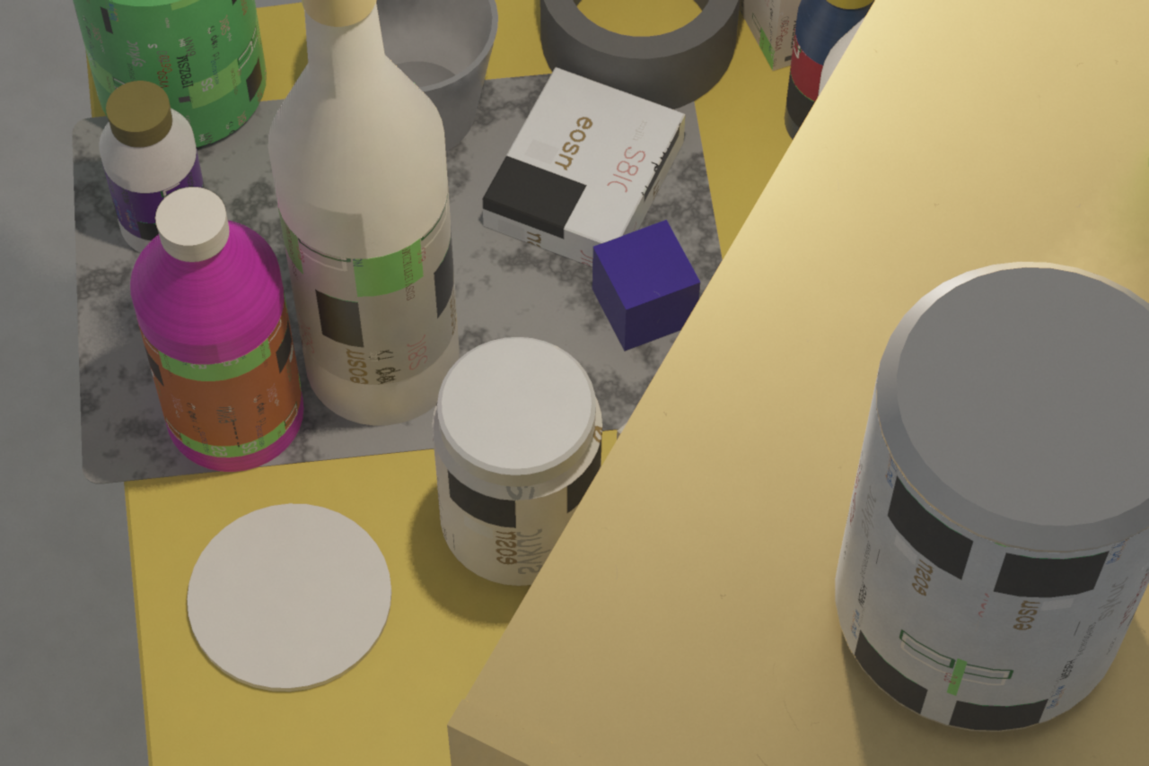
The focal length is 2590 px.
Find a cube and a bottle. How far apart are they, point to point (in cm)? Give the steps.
Cube: at (644, 284), depth ≈ 125.3 cm
Bottle: at (145, 157), depth ≈ 124.2 cm
Offset in the image plane ≈ 24.7 cm
Depth offset = 125.3 - 124.2 = 1.1 cm
Distance = √(offset in the image plane² + depth offset²) = √(24.7² + 1.1²) = 24.7 cm
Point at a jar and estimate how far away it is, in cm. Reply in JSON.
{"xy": [513, 454], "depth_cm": 112.5}
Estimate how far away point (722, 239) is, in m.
1.315
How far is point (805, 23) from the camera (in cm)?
126.9
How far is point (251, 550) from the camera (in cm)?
122.2
